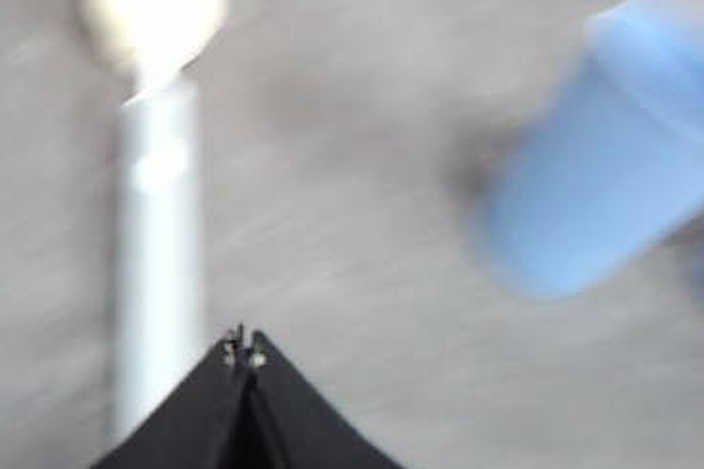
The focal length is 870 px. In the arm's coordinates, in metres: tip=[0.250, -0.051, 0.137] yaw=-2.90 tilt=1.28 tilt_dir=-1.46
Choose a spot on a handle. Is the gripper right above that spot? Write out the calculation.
Handle: pixel (162, 339)
Going straight down, the gripper lands: below the image
Gap right in the image ~ 0.019 m
Gap up in the image ~ 0.101 m
Image right, in the arm's axes = (cos(yaw), sin(yaw)) = (cos(-2.90), sin(-2.90)) = (-0.971, -0.239)
Image up, in the arm's axes = (-sin(yaw), cos(yaw)) = (0.239, -0.971)
Move = gap right * image right + gap up * image up = 0.019 * (-0.971, -0.239) + 0.101 * (0.239, -0.971) = (0.006, -0.103) m
New position = tip + move = (0.250, -0.051) + (0.006, -0.103) = (0.256, -0.154) m
Distance to move = sqrt(0.006**2 + (-0.103)**2) = 0.103 m
Lined up (within 0.02 m)? 0.103 >= 0.02, so no
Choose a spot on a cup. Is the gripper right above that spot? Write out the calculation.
Cup: pixel (662, 116)
Going straight down, the gripper lands: below the image
Gap right in the image ~ 0.166 m
Gap up in the image ~ 0.173 m
Image right, in the arm's axes = (cos(yaw), sin(yaw)) = (cos(-2.90), sin(-2.90)) = (-0.971, -0.239)
Image up, in the arm's axes = (-sin(yaw), cos(yaw)) = (0.239, -0.971)
Move = gap right * image right + gap up * image up = 0.166 * (-0.971, -0.239) + 0.173 * (0.239, -0.971) = (-0.120, -0.208) m
New position = tip + move = (0.250, -0.051) + (-0.120, -0.208) = (0.130, -0.259) m
Distance to move = sqrt((-0.120)**2 + (-0.208)**2) = 0.240 m
Lined up (within 0.02 m)? 0.240 >= 0.02, so no
